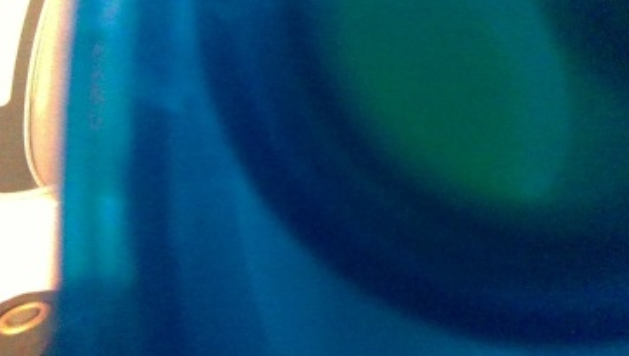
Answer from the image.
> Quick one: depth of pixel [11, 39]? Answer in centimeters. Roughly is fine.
~18 cm
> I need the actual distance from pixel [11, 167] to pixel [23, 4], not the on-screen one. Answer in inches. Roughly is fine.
~3 in
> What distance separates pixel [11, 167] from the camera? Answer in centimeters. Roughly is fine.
~18 cm
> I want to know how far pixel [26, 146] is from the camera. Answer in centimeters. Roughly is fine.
~19 cm
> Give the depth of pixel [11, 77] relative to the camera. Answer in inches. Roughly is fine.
~7 in
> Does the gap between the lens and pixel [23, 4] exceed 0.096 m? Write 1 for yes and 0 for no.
1
